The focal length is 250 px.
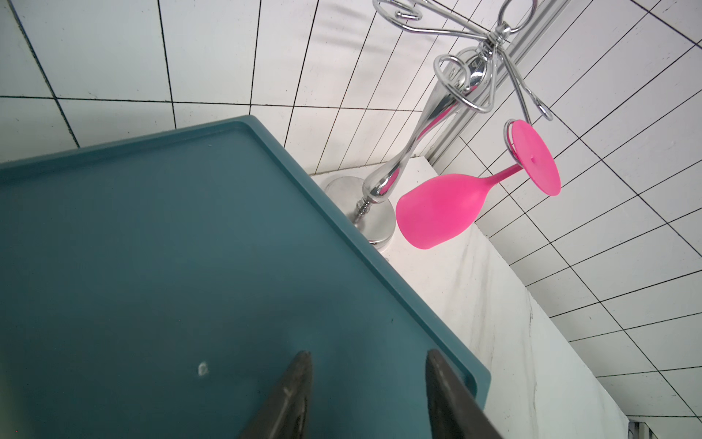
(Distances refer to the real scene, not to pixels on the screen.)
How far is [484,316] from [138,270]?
51.1cm

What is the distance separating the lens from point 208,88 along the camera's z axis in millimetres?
256

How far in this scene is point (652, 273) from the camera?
0.438m

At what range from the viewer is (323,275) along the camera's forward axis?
125 mm

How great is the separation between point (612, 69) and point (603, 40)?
48 millimetres

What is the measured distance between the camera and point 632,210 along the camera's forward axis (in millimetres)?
437

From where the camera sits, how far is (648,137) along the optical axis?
40.3 centimetres

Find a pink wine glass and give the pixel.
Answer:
[440,209]

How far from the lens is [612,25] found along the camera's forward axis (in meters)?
0.402

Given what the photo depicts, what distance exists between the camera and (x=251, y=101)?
293 mm

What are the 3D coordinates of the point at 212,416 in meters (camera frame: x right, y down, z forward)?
(-0.052, 0.063, 0.084)

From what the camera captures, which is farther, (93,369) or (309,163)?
(309,163)

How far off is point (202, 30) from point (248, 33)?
1.56 inches

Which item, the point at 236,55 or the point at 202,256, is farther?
the point at 236,55

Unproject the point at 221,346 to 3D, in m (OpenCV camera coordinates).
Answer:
(-0.055, 0.046, 0.095)

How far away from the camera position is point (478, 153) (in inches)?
23.86

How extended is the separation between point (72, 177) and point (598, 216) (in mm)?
684

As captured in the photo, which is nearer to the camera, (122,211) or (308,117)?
(122,211)
